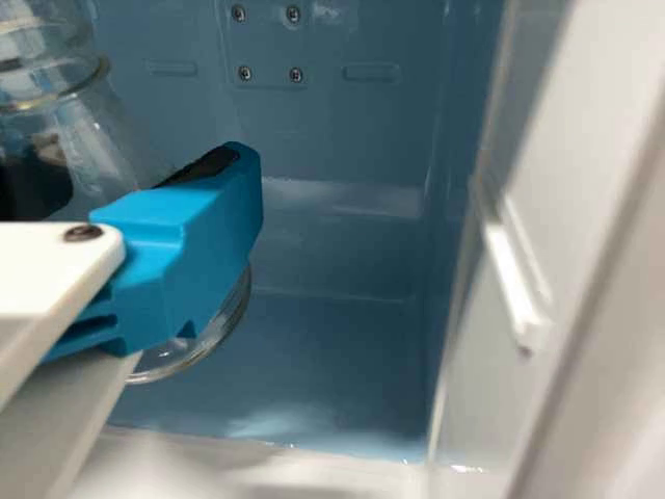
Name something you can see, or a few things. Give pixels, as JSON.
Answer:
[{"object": "flask", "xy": [62, 115]}]

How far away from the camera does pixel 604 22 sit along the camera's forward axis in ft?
0.22

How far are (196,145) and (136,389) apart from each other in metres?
0.15

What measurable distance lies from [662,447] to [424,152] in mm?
220

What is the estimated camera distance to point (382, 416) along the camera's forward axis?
9.81 inches

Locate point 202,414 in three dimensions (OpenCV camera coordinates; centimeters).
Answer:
(-7.1, 9.2, 25.5)

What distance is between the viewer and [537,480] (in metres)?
0.09

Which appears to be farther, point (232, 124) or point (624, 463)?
point (232, 124)

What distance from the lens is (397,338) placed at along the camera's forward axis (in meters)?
0.30

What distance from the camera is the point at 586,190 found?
0.227 ft

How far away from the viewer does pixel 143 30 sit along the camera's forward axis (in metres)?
0.26

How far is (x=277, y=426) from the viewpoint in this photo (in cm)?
24.8

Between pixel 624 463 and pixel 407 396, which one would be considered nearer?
pixel 624 463

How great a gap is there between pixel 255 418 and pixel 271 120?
17.4cm

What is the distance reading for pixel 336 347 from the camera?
293mm

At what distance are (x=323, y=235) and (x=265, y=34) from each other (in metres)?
0.13

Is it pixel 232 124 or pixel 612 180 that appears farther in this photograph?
pixel 232 124

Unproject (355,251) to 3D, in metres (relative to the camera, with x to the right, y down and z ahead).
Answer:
(0.019, 0.000, 0.316)
